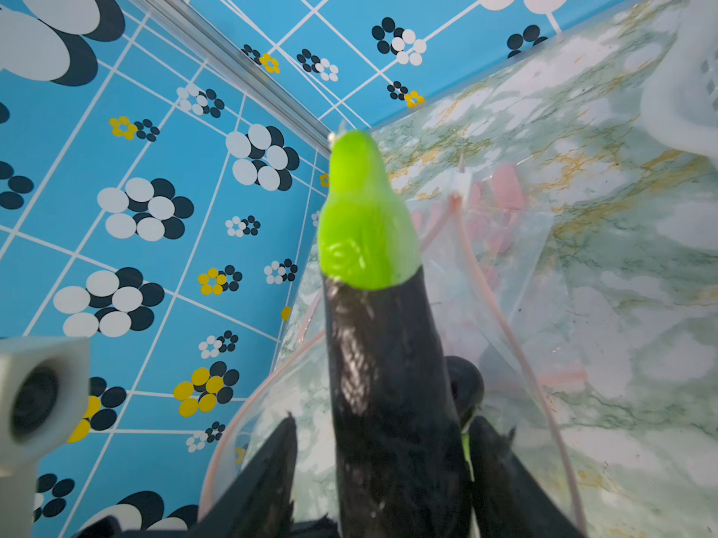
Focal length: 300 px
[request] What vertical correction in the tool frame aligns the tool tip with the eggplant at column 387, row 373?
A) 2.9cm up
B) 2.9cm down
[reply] A
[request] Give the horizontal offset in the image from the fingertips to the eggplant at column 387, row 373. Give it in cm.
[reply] 0.3cm to the right.
